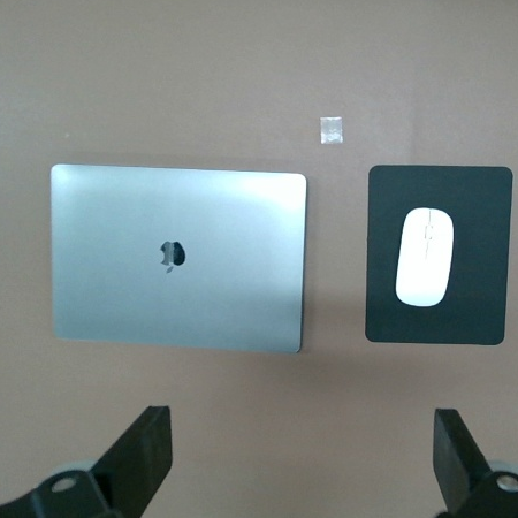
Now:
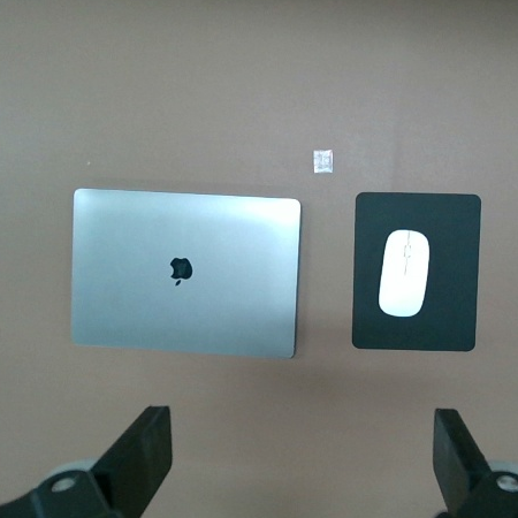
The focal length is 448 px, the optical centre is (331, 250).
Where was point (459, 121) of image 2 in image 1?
[489, 82]
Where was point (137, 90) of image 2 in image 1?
[118, 50]
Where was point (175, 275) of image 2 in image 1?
[166, 261]
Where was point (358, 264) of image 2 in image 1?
[372, 247]
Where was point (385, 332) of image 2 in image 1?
[402, 323]
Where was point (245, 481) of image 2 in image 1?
[249, 486]
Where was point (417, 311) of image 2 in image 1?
[439, 300]
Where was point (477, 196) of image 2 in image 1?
[508, 168]
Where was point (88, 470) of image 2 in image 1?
on the gripper
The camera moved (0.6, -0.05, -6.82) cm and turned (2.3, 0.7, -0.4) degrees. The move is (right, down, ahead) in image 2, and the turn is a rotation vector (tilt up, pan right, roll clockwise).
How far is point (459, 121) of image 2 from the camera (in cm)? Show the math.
In image 1: (489, 82)
Lens distortion: small
Corrected for the turn = (489, 82) rotated by (-2.3, -0.7, 0.4) degrees = (482, 104)
Disparity in x = 482 − 459 = 23 px
Pixels from centre = 482 − 331 = 151 px
Depth = (focal length × move right − pixels from centre × move ahead) ÷ disparity = (448 × 0.6 − 151 × (-6.82)) ÷ 23 = (268.8 − (-1029.82)) ÷ 23 = 1298.62 ÷ 23 = 56.5 cm
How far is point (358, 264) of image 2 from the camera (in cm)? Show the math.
In image 1: (372, 247)
Lens distortion: small
Corrected for the turn = (372, 247) rotated by (-2.3, -0.7, 0.4) degrees = (366, 265)
Disparity in x = 366 − 358 = 8 px, too small to triangulate
Depth by eye ≈ 58.9 cm
